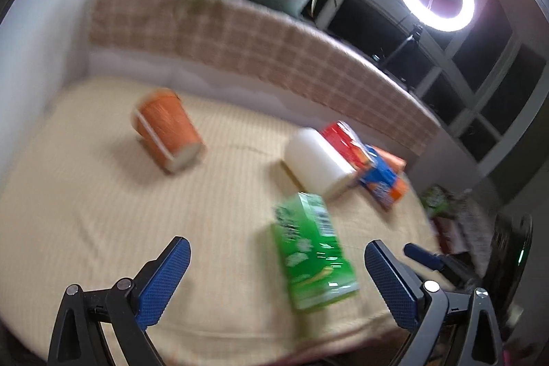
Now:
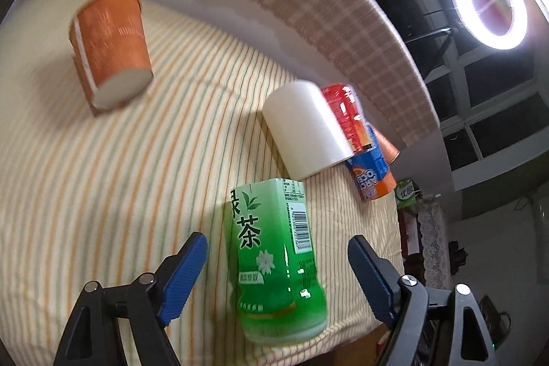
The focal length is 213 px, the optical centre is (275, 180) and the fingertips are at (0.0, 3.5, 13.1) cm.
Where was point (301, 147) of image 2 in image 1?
[314, 174]
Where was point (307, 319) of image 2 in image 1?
[336, 277]
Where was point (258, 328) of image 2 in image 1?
[304, 294]
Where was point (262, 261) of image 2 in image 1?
[300, 245]
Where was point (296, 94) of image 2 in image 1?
[303, 139]
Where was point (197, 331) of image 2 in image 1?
[262, 312]
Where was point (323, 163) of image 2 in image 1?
[331, 181]
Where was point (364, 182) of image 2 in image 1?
[380, 193]
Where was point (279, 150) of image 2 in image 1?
[300, 182]
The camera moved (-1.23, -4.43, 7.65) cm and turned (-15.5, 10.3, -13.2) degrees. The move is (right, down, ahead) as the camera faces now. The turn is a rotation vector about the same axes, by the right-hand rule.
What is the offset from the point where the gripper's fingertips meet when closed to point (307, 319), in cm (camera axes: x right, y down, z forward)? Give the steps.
Match in image 1: (336, 277)
Lens distortion: too large to triangulate
Estimated depth ≈ 11.4 cm
Right of the camera ≈ 2.1 cm
Down from the camera ≈ 8.9 cm
Offset = (right, down, depth) - fingertips = (2.1, 8.9, 11.4) - (0.0, 3.5, 13.1) = (2.1, 5.4, -1.7) cm
Would the fingertips close on that exact spot? no
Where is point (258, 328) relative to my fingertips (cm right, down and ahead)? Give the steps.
Match in image 1: (304, 294)
Lens distortion: too large to triangulate
Estimated depth ≈ 11.4 cm
Right of the camera ≈ -1.1 cm
Down from the camera ≈ 9.7 cm
Offset = (right, down, depth) - fingertips = (-1.1, 9.7, 11.4) - (0.0, 3.5, 13.1) = (-1.1, 6.2, -1.7) cm
Would the fingertips close on that exact spot? no
